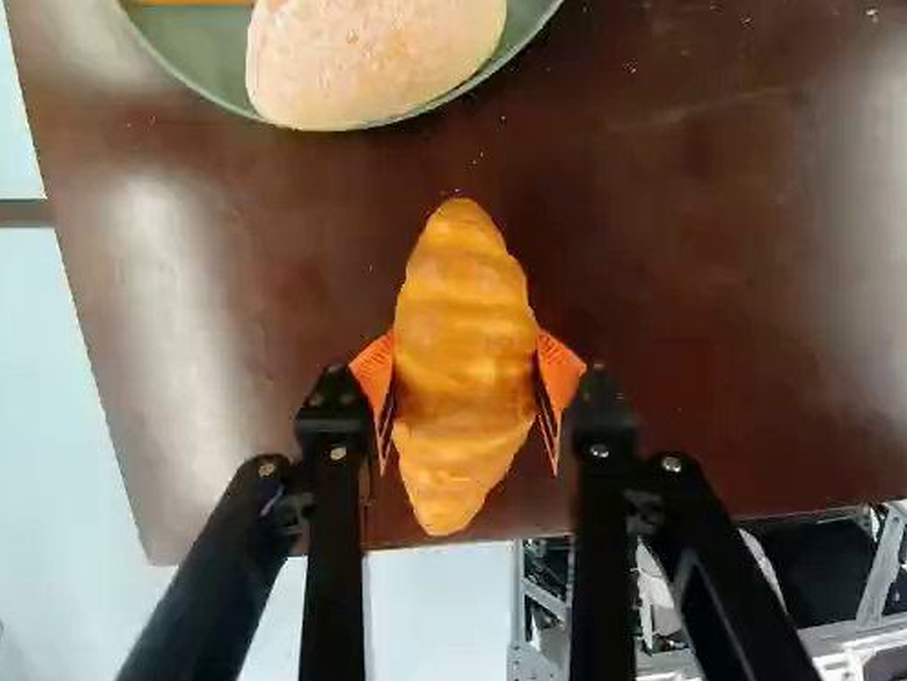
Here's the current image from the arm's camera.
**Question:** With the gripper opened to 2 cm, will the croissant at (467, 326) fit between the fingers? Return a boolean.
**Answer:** false

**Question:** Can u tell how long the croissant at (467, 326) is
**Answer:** Around 13.5 cm long.

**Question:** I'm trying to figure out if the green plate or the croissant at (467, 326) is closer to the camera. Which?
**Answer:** Pretty sure it's the croissant.

